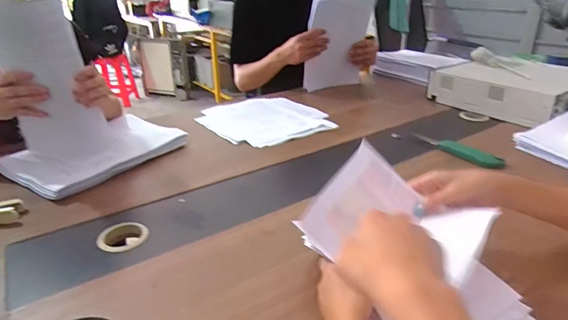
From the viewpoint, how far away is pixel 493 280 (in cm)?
42.9

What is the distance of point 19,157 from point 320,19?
0.901 m

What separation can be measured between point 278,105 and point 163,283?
723mm

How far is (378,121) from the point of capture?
115.0cm

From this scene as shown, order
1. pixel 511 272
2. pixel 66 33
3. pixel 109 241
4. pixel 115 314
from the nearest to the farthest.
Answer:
pixel 115 314, pixel 511 272, pixel 109 241, pixel 66 33

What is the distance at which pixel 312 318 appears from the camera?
17.41 inches

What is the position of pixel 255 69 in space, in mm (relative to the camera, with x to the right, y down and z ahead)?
(-100, -324, 1376)

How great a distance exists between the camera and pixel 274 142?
91.9 cm

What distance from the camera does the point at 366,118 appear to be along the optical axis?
1.175 meters

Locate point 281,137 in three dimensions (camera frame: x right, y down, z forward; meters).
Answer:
(-0.005, -0.055, 0.937)

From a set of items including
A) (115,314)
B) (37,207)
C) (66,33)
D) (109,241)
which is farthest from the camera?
(66,33)

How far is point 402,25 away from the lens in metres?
2.521

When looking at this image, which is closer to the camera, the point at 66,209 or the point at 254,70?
the point at 66,209

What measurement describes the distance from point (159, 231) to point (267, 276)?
228mm

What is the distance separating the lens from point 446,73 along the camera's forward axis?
3.819ft

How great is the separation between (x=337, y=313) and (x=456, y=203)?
226 millimetres

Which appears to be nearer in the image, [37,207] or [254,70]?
[37,207]

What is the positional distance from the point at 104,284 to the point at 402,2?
2549 mm

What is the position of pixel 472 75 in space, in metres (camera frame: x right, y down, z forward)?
(0.541, -0.243, 1.110)

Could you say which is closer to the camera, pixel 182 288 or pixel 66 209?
pixel 182 288

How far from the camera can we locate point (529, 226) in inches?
23.17

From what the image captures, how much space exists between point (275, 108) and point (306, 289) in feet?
2.314

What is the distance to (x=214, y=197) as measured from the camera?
70.2 cm
